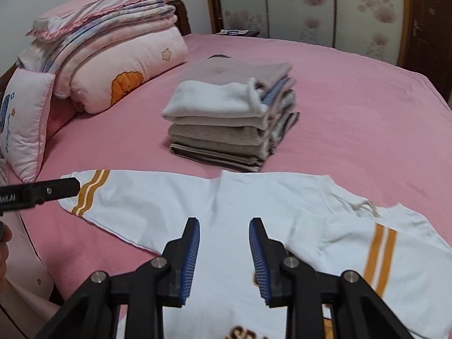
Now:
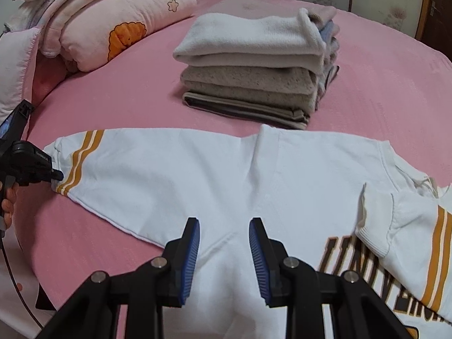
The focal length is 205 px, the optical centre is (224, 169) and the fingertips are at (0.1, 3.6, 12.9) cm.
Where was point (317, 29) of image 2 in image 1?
[258, 97]
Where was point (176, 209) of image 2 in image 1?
[162, 226]
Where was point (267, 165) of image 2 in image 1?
[224, 199]
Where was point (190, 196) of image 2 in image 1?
[171, 218]
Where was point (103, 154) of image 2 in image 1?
[111, 189]
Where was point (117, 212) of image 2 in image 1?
[121, 228]
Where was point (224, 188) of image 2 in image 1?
[194, 214]
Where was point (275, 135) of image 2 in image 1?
[231, 178]
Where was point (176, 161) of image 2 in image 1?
[162, 195]
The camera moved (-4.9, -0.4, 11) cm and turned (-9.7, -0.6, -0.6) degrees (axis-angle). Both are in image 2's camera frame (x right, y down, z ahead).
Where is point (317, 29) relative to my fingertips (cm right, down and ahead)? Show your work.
Same point in image 1: (258, 97)
Lens distortion: too large to triangulate
Depth ≈ 17.9 cm
Right of the camera ≈ 10.8 cm
Down from the camera ≈ -16.3 cm
Offset = (right, down, depth) - fingertips = (10.8, -16.3, 17.9) - (0.1, 3.6, 12.9) = (10.7, -19.9, 5.0) cm
Would the fingertips close on that exact spot? no
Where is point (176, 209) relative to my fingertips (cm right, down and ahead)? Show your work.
Same point in image 1: (162, 226)
Lens distortion: too large to triangulate
Depth ≈ 21.1 cm
Right of the camera ≈ -5.1 cm
Down from the camera ≈ 4.2 cm
Offset = (right, down, depth) - fingertips = (-5.1, 4.2, 21.1) - (0.1, 3.6, 12.9) = (-5.2, 0.6, 8.2) cm
Would the fingertips close on that exact spot? no
